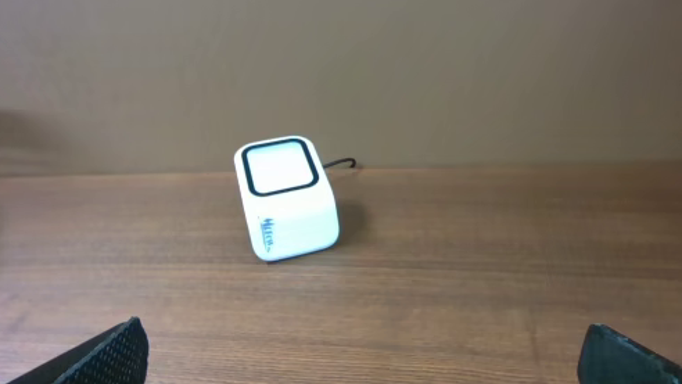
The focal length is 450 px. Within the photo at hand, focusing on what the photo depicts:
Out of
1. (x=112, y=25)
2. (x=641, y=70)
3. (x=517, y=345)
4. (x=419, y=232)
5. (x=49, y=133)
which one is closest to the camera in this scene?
(x=517, y=345)

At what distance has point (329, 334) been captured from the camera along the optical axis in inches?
14.06

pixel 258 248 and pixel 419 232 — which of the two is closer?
pixel 258 248

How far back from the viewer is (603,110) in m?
0.547

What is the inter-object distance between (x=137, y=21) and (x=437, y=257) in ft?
1.616

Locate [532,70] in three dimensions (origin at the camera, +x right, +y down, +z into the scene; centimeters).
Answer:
(23.8, -15.1, 53.9)

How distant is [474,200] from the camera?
524 mm

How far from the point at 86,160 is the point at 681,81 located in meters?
0.841

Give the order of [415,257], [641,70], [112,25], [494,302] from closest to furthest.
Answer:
[494,302] < [415,257] < [641,70] < [112,25]

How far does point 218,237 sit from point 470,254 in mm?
275

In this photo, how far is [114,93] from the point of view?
0.658 meters

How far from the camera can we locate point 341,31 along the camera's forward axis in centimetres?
55.9

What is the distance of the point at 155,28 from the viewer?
0.601 metres

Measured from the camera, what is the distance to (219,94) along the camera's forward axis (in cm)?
63.0

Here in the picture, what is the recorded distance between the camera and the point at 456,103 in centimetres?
57.7

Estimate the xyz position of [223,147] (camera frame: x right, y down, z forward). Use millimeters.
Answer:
(-171, -66, 670)

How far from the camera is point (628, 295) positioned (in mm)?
355

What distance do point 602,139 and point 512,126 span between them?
117 millimetres

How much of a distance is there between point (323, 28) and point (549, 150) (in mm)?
336

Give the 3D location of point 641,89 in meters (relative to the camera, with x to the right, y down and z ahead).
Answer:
(0.368, -0.126, 0.527)

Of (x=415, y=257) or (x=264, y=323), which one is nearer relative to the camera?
(x=264, y=323)

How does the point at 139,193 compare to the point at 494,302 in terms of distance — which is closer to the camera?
the point at 494,302

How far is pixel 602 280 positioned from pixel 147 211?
0.523 meters
